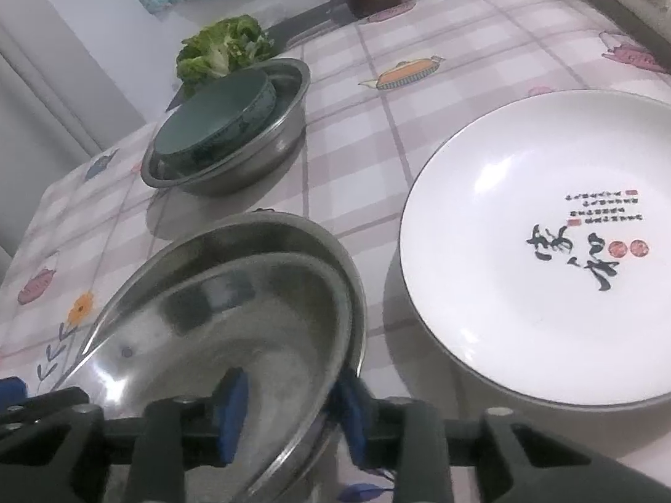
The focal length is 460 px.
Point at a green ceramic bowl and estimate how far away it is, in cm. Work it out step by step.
Pixel: (235, 105)
Edge pixels: (162, 161), (270, 81)
Apparent span = sqrt((270 - 162)^2 + (161 - 81)^2) = 134 px
True span: about 10.7 cm
Depth = focal length * true span / apparent span = 460 * 10.7 / 134 = 36.7 cm
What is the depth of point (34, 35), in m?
1.453
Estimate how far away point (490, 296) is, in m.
0.196
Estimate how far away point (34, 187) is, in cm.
156.6
